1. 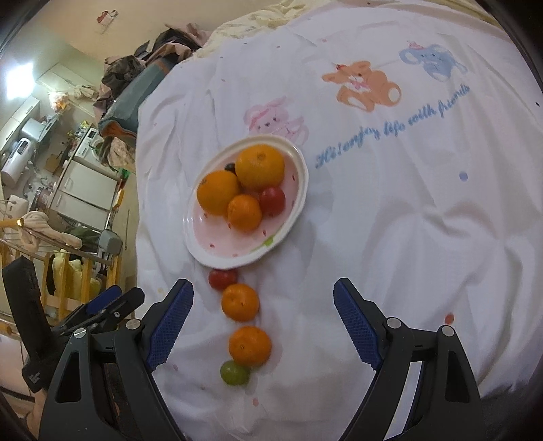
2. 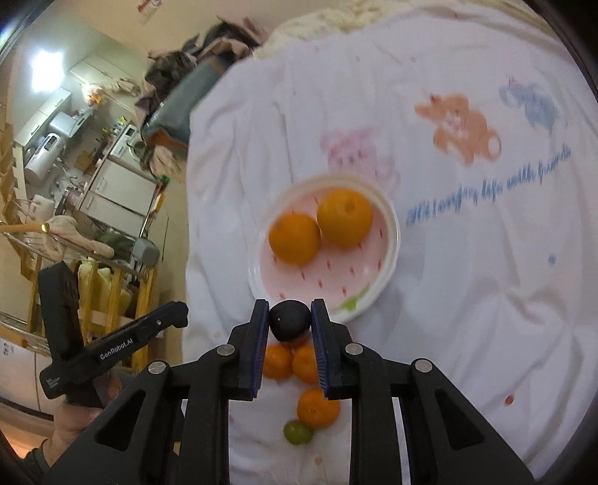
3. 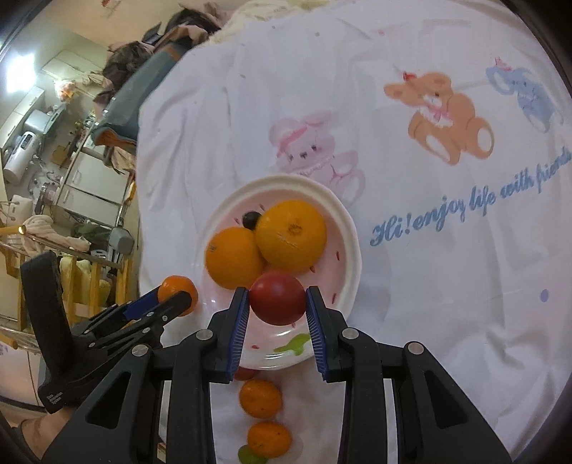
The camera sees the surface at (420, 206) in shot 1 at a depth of 16.6 cm.
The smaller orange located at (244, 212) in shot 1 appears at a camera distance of 24.0 cm.
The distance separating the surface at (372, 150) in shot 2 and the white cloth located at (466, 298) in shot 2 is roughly 22.3 cm.
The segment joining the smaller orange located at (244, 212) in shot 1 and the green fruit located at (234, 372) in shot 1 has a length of 17.8 cm.
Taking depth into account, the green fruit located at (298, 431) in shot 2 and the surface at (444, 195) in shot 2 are 29.5 cm apart.
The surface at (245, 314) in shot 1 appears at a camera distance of 20.6 cm.
